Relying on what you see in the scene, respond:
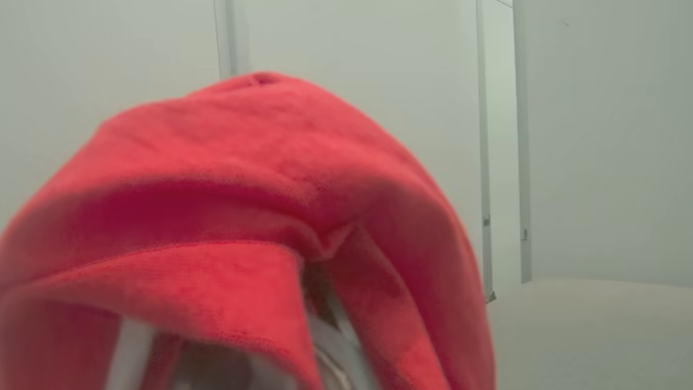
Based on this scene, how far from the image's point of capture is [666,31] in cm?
118.3

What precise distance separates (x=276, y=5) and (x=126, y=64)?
1.060 ft

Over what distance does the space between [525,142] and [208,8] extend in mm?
939

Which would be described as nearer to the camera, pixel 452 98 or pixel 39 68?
pixel 39 68

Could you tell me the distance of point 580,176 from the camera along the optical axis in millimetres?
1342

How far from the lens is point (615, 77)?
1.263 metres

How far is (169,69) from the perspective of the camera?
2.427 feet

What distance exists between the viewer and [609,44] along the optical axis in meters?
1.257

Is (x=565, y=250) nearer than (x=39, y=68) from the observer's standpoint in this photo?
No

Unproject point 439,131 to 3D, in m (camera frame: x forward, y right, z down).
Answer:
(1.384, 0.247, -0.175)

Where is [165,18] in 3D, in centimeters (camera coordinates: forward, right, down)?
(72.5, -28.1, -27.5)

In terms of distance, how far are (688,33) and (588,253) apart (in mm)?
564

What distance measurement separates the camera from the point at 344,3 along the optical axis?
3.377 feet

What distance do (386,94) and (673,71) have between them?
64.5 cm

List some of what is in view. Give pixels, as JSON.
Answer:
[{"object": "red garment", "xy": [247, 260]}]

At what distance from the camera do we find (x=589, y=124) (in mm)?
1317

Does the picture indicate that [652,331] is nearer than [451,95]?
Yes

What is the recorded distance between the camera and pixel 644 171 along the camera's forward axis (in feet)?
4.164
